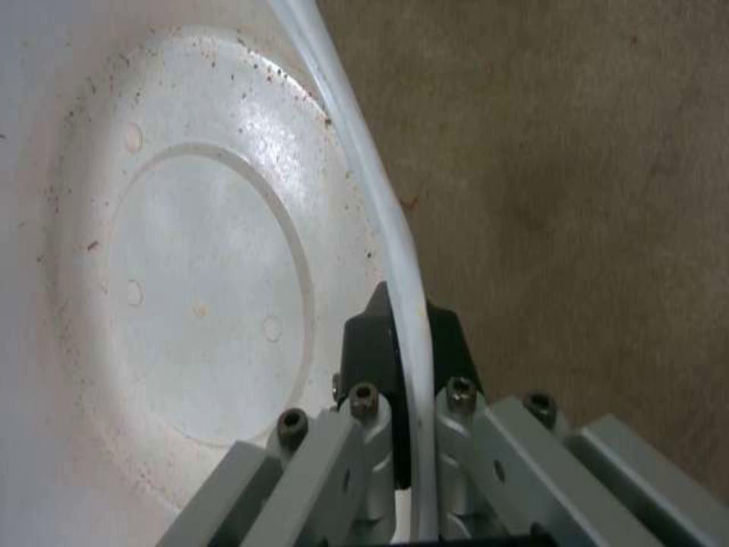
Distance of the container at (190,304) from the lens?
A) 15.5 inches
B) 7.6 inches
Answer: B
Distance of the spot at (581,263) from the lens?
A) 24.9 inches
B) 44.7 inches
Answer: A
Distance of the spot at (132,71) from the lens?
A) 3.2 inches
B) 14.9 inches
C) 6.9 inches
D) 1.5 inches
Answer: C
